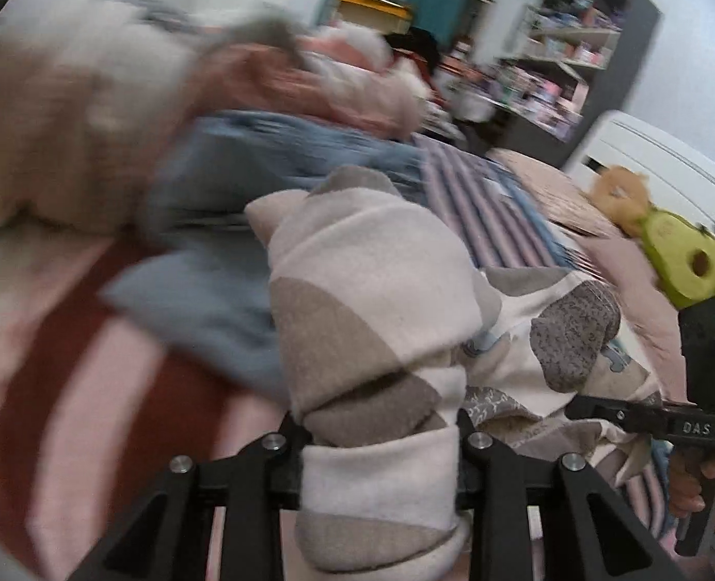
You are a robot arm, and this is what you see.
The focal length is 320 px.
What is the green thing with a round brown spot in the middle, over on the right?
An avocado-shaped plush toy
Depth of point (421, 79) minus depth of point (126, 239)?
138.2 cm
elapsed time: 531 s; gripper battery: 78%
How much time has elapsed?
531 seconds
Which is closer: point (165, 317), the bunched pants near (379, 313)?
The bunched pants near (379, 313)
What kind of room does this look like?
It looks like a bedroom, with clothes and bedding spread over a bed.
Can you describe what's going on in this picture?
A black gripper is holding a bunched-up piece of grey, white and beige patterned fabric above a messy pile of clothes and bedding, while a second gripper at the right also has hold of the fabric.
